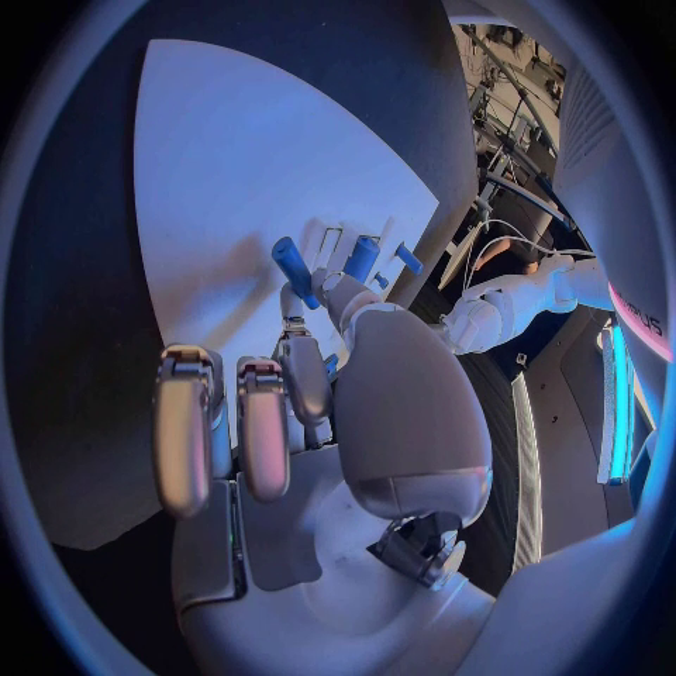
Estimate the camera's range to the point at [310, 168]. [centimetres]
Approximately 10.3 centimetres.
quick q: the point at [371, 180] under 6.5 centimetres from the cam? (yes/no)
No
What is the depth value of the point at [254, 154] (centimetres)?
I'd estimate 7.6 centimetres.
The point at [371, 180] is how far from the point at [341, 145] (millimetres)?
Best guess: 48 millimetres.
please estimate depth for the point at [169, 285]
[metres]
Maybe 0.083 metres.
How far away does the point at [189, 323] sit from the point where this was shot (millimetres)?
That's 107 millimetres.
